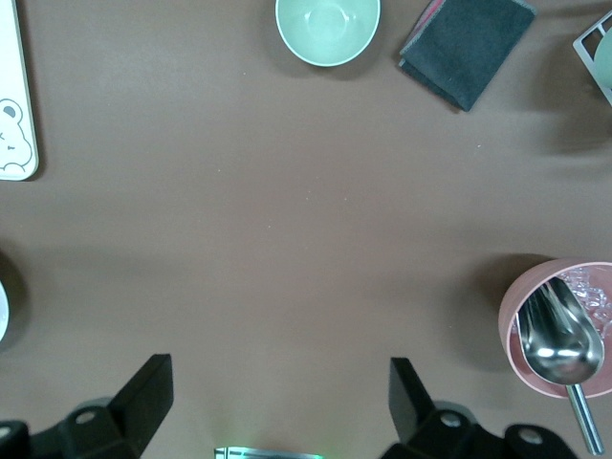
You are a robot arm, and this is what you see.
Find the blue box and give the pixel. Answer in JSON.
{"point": null}
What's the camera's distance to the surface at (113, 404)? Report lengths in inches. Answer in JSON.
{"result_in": 4.5}
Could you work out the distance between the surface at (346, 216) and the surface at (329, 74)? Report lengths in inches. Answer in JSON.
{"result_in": 7.6}
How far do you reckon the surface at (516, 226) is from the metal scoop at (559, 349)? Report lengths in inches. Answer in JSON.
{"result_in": 6.9}
